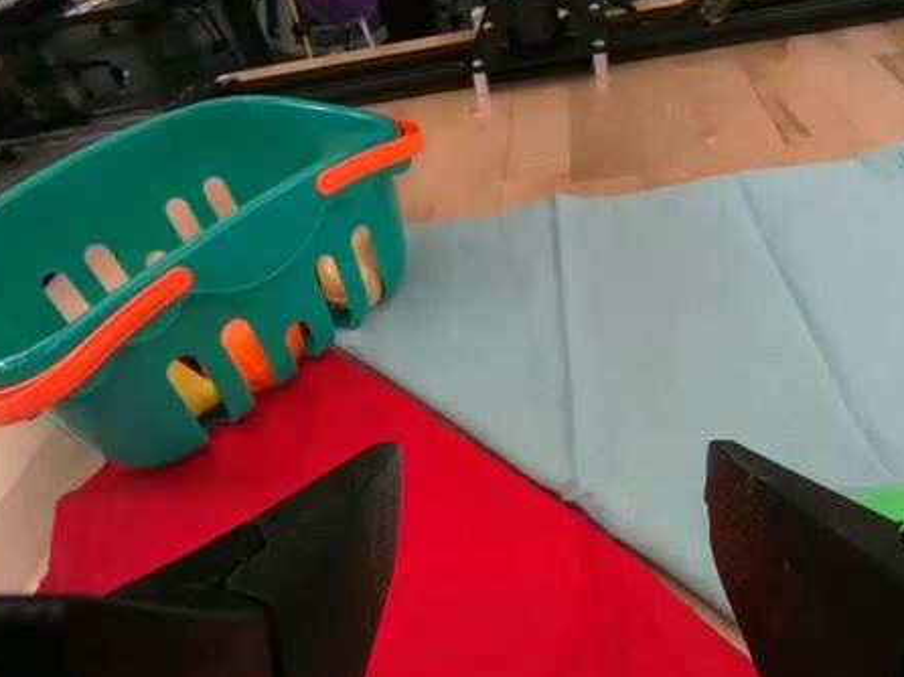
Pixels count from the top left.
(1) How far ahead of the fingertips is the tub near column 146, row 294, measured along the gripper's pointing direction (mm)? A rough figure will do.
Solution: 139 millimeters
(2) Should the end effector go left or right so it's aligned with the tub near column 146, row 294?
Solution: left
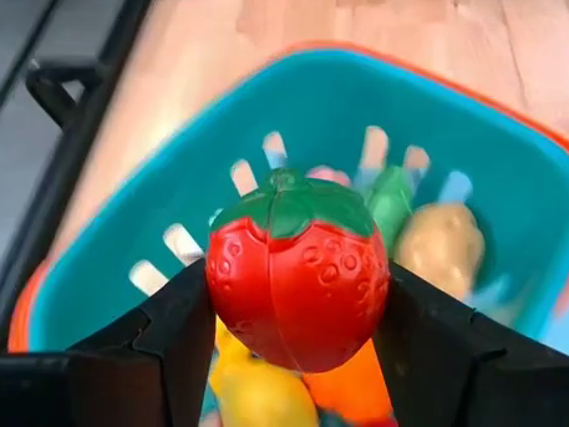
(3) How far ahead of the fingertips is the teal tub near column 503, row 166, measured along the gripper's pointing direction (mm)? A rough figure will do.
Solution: 87 millimeters
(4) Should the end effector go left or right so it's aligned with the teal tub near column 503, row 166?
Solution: right
